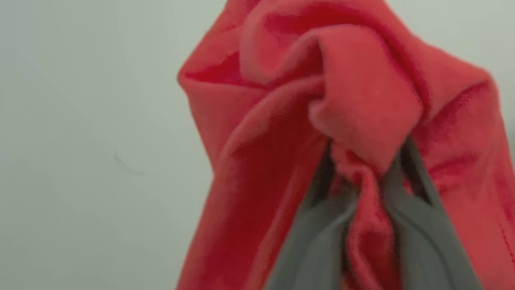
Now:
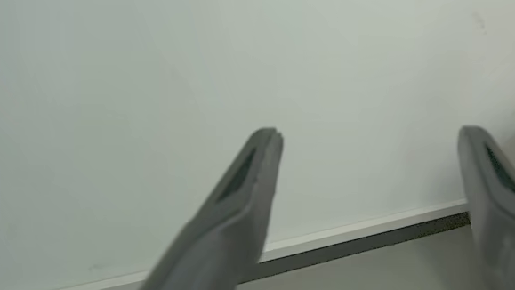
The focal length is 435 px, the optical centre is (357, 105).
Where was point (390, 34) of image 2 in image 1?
hidden
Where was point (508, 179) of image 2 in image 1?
on the gripper
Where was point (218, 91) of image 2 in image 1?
[166, 168]
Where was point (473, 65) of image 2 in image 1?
hidden
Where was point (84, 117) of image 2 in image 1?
[25, 213]
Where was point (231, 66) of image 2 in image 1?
[177, 142]
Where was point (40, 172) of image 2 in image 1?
out of view
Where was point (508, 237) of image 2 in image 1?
on the gripper
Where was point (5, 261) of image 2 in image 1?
out of view
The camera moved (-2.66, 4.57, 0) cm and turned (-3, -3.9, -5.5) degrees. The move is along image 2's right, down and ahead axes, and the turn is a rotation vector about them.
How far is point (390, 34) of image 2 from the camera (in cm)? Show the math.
Match in image 1: hidden, so can't triangulate
Estimated depth ≈ 60.4 cm
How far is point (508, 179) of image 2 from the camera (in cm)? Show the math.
Match in image 1: it moves with the camera, so can't triangulate
Estimated depth ≈ 8.8 cm
